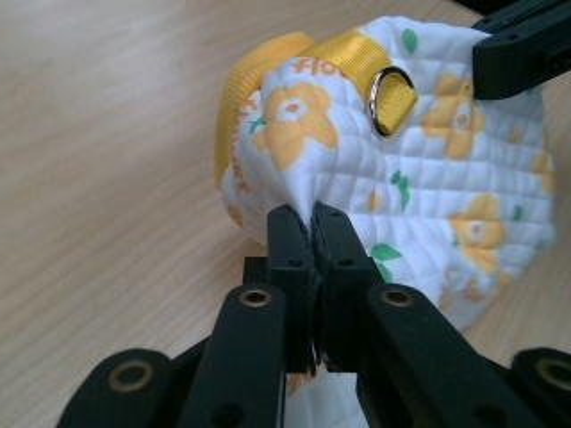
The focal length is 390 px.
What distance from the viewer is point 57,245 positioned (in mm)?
201

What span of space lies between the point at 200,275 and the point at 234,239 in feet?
0.095

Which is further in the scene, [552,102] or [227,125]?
[552,102]

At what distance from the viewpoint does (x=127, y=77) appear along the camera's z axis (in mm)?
284

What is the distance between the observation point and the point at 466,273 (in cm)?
15.0

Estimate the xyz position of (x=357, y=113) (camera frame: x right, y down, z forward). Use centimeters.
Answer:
(2.2, -3.1, 12.0)

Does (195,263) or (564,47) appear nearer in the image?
(564,47)

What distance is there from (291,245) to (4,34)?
0.338 meters

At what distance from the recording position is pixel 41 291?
0.185 m

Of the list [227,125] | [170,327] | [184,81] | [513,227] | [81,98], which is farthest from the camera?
[184,81]

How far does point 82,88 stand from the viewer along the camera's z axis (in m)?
0.270

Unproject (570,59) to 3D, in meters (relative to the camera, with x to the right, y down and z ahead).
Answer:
(0.108, -0.059, 0.153)

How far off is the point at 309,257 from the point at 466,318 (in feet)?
0.388

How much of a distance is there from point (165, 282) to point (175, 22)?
248 mm

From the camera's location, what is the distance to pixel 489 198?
0.521 ft

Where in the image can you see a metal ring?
(388, 100)

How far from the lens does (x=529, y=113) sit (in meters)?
0.168

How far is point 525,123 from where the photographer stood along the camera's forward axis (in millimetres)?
168
